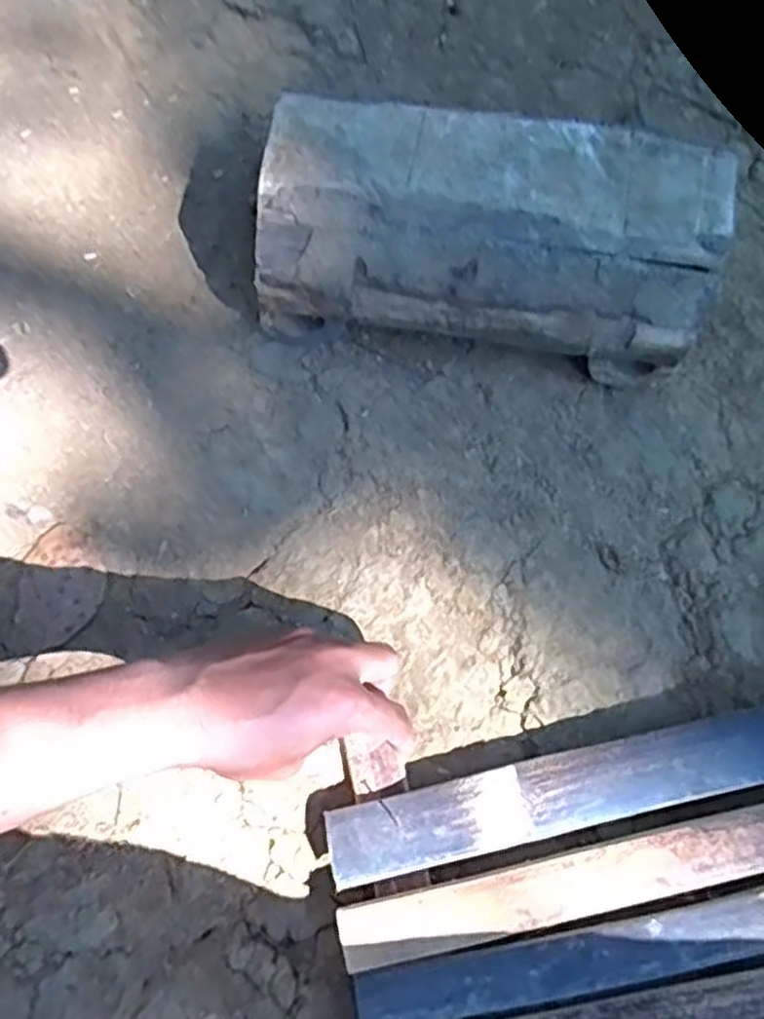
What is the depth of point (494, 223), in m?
0.441
